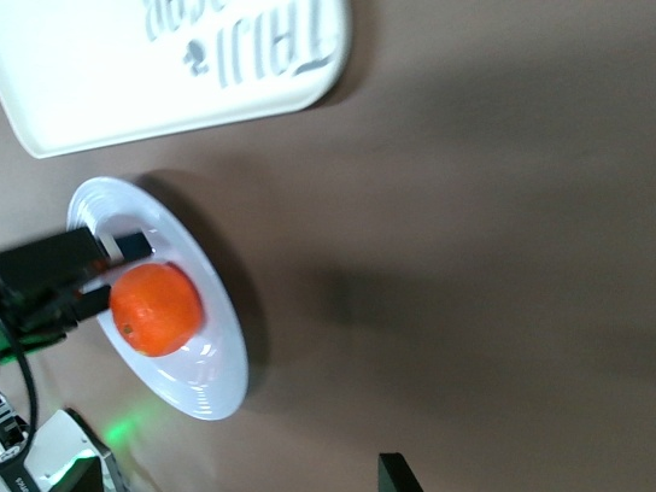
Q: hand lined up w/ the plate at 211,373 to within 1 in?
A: no
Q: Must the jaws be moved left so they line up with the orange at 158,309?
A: yes
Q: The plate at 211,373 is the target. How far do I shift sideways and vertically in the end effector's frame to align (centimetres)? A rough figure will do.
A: 4 cm to the left, 3 cm down
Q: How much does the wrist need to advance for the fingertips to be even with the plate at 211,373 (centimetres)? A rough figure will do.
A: 22 cm
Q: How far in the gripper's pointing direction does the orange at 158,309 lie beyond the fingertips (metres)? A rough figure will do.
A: 0.19 m
